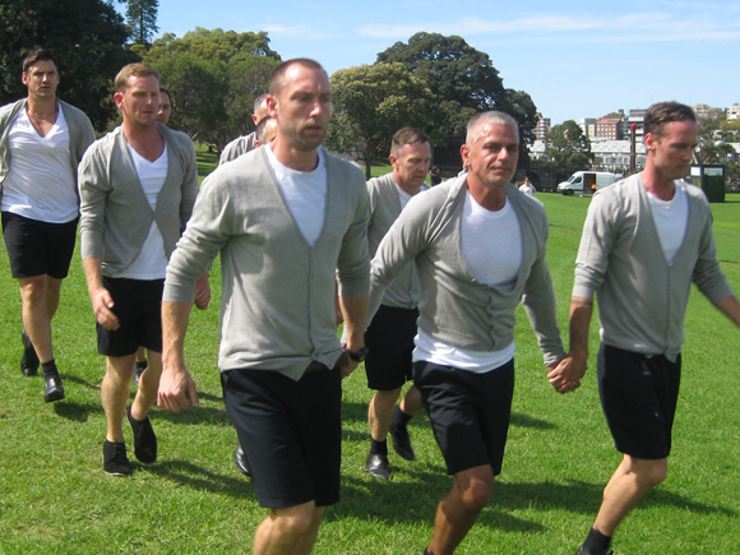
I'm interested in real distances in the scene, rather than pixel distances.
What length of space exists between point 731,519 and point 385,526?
7.59 ft

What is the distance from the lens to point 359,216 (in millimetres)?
3474

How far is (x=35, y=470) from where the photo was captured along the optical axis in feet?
15.7

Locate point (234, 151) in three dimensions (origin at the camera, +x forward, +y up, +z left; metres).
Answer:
(6.29, 1.00, 1.08)

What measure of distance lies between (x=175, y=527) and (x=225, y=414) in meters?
2.07

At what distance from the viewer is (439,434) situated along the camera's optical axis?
3.76 meters

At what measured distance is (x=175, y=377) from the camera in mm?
3144

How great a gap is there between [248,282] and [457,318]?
106 centimetres

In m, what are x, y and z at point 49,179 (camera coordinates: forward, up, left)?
(5.99, 0.74, 2.43)

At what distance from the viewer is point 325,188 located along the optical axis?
10.8 ft

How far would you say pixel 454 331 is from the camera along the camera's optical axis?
3756 millimetres

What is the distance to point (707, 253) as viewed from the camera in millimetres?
4327

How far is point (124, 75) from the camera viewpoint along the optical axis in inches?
192

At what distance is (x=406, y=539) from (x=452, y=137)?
7021cm

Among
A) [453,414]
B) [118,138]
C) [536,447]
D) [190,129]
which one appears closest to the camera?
[453,414]

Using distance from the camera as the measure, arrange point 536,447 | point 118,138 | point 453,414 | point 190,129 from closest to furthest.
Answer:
point 453,414 → point 118,138 → point 536,447 → point 190,129

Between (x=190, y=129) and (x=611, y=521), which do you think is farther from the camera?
(x=190, y=129)

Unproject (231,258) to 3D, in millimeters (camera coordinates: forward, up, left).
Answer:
(3267, 79, 568)

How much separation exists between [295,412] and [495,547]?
1.85 metres

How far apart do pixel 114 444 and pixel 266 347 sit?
7.38ft

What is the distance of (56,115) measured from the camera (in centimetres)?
606

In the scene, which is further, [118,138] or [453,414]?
[118,138]

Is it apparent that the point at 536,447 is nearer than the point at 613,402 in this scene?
No
